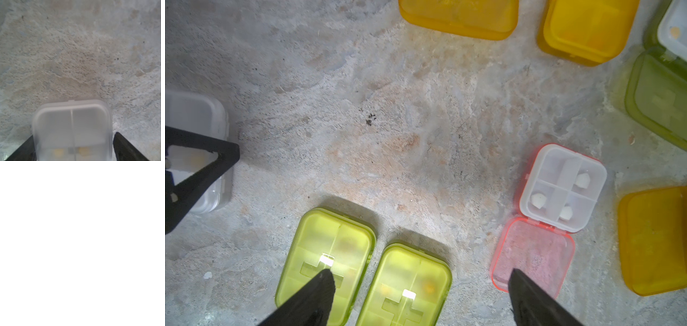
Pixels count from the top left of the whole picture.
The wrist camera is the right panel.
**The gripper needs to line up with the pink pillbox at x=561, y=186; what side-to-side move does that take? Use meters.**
Right 0.14 meters.

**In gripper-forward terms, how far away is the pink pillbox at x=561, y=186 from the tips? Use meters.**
0.10 meters.

